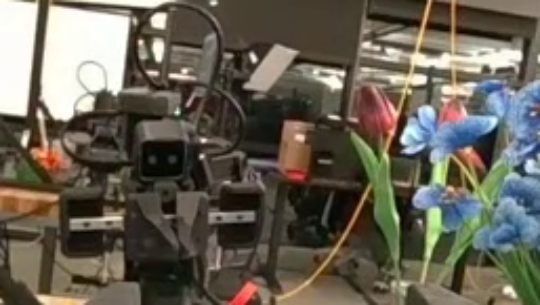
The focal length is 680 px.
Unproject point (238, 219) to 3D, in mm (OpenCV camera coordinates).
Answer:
(-31, 64, 642)

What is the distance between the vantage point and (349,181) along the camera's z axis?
14.552 feet

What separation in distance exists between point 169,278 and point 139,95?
220 millimetres

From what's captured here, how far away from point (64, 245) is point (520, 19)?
4.83 meters

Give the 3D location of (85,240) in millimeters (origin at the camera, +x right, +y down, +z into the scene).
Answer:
(-164, 78, 592)

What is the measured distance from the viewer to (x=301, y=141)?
14.390 ft

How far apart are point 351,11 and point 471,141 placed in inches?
179.45

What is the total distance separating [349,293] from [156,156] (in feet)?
13.13

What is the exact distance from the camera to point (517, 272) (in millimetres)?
361

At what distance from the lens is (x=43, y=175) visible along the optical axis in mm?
1957

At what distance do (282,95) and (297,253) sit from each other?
3.628 ft

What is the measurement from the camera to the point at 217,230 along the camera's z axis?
650mm

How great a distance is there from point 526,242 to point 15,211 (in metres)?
1.61

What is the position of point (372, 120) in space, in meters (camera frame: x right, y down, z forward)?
(0.089, -0.026, 0.607)

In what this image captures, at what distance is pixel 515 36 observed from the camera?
193.56 inches

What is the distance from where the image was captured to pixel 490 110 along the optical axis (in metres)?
0.38

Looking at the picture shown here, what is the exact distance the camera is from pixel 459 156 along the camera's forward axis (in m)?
0.39

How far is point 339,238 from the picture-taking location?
4.72 meters
